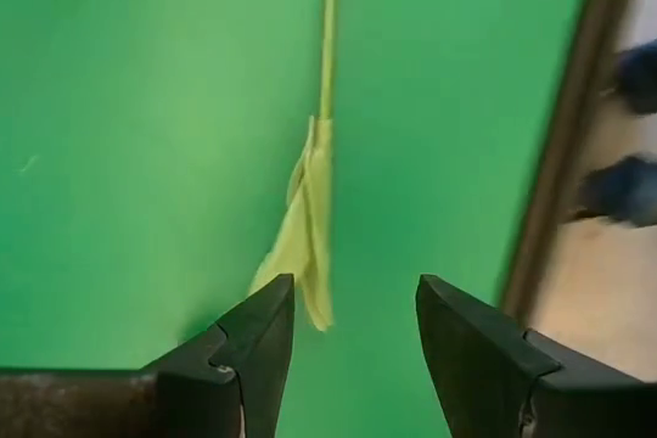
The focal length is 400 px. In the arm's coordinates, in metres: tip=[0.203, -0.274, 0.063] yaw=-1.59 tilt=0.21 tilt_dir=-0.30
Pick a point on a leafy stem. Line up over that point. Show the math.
Leafy stem: at (310, 225)
Spot straight below the gripper: (322, 243)
Offset right in the image ≈ -0.005 m
Offset up in the image ≈ 0.008 m
Image right, in the arm's axes = (cos(yaw), sin(yaw)) = (cos(-1.59), sin(-1.59)) = (-0.019, -1.000)
Image up, in the arm's axes = (-sin(yaw), cos(yaw)) = (1.000, -0.019)
Move = offset right × image right + offset up × image up = -0.005 × (-0.019, -1.000) + 0.008 × (1.000, -0.019) = (0.008, 0.005) m
Target = tip + move = (0.203, -0.274) + (0.008, 0.005) = (0.211, -0.269) m
Length of the move = √(0.008² + 0.005²) = 0.009 m
Lined up before the move (within 0.02 m)? 0.009 < 0.02, so yes
